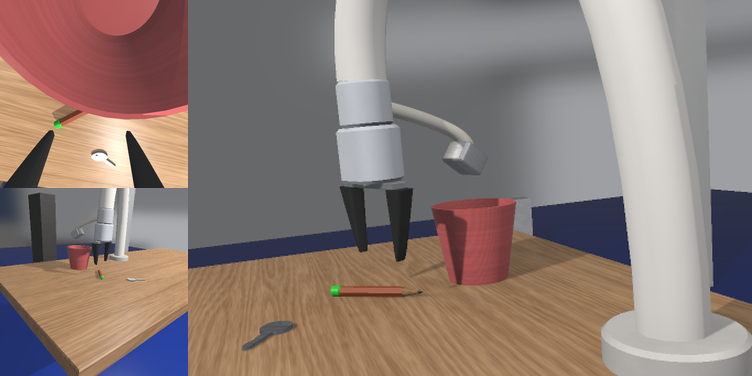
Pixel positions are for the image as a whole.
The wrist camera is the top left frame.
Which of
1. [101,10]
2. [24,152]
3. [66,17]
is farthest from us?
[24,152]

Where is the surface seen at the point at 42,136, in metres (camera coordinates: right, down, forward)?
(-0.076, 0.063, 0.192)

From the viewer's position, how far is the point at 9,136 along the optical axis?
195 mm

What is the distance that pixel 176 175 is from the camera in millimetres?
243

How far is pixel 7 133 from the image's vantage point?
0.630 ft

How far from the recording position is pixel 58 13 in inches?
2.56

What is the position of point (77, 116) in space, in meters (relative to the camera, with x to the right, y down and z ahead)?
(-0.019, 0.026, 0.149)

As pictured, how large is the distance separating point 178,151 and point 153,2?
211 millimetres

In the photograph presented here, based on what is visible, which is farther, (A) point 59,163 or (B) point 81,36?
(A) point 59,163

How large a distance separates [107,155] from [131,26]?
191 millimetres

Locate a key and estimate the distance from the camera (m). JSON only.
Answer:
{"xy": [101, 157], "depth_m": 0.210}

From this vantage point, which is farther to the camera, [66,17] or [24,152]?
[24,152]

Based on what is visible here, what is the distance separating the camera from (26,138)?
19.7cm

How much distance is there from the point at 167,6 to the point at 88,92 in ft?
0.254

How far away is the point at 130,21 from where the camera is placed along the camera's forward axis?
0.314 feet

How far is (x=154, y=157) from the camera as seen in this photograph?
208 mm

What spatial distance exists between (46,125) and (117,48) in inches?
5.52

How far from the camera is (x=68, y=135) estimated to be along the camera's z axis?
18.7 cm
